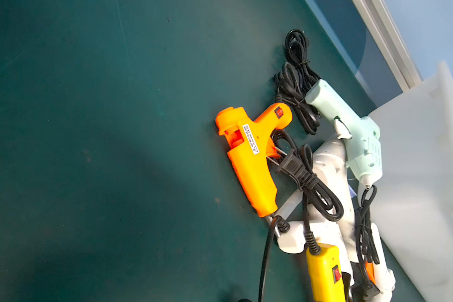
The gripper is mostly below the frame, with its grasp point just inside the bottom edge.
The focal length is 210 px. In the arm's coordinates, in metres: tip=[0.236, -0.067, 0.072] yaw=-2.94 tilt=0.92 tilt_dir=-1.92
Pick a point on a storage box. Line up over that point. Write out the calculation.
Storage box: at (432, 192)
Where the gripper would land: (155, 282)
Error right in the image ≈ 0.319 m
Error up in the image ≈ 0.078 m
Image right, in the arm's axes = (cos(yaw), sin(yaw)) = (cos(-2.94), sin(-2.94)) = (-0.980, -0.200)
Image up, in the arm's axes = (-sin(yaw), cos(yaw)) = (0.200, -0.980)
Move = error right × image right + error up × image up = 0.319 × (-0.980, -0.200) + 0.078 × (0.200, -0.980) = (-0.297, -0.140) m
Goal = tip + move = (0.236, -0.067) + (-0.297, -0.140) = (-0.061, -0.207) m
Length of the move = √((-0.297)² + (-0.140)²) = 0.328 m
Lined up before moving (within 0.02 m)? 0.328 ≥ 0.02, so no
